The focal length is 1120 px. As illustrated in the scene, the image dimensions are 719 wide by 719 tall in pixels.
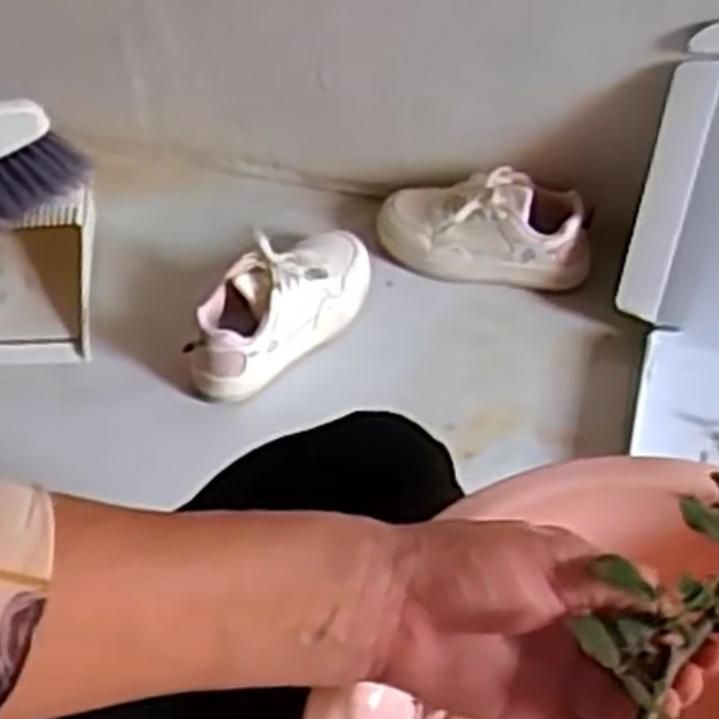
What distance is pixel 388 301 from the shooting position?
1315mm

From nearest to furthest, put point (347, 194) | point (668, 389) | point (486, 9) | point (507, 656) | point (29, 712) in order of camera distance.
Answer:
point (29, 712) < point (507, 656) < point (486, 9) < point (668, 389) < point (347, 194)

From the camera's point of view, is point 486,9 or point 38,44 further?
point 38,44

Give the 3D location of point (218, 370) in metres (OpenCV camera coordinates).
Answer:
(-0.147, 0.011, 1.179)

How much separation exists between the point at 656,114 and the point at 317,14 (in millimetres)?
368

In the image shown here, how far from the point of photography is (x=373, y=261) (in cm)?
130.7

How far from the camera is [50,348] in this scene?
1.241 metres

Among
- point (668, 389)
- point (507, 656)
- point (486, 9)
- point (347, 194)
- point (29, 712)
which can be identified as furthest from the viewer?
point (347, 194)

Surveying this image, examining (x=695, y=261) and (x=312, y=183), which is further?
(x=312, y=183)

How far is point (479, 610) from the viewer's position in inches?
16.62

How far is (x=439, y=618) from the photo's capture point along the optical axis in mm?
426

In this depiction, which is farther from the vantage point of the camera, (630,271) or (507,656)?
(630,271)

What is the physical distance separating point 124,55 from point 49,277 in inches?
10.59

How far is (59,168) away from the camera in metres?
1.218

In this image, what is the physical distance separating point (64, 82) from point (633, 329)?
722mm

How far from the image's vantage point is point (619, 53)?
1.088 meters

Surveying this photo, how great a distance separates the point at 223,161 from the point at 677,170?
54.6 centimetres

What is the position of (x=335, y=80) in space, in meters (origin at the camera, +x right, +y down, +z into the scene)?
(-0.027, -0.308, 1.228)

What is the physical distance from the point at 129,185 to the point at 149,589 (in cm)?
107.1

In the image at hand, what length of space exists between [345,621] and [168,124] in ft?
3.341

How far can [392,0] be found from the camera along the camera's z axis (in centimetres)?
113.7

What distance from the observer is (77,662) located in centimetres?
40.0

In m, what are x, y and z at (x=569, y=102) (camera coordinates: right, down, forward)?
(0.218, -0.267, 1.146)
